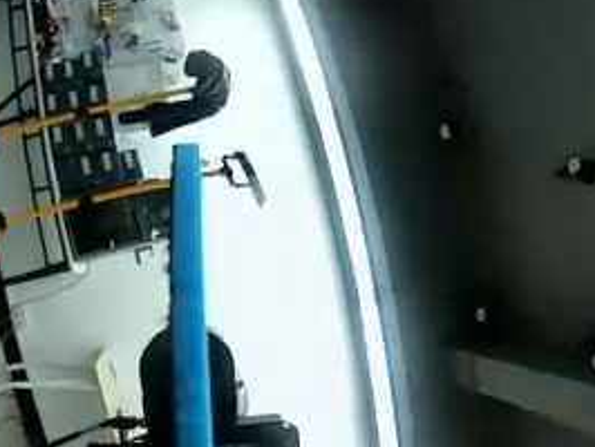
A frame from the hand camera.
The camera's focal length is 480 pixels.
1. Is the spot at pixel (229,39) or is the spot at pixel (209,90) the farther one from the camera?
The spot at pixel (229,39).
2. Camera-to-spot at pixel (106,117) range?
2.56 meters.
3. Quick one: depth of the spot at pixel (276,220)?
3.20 meters.
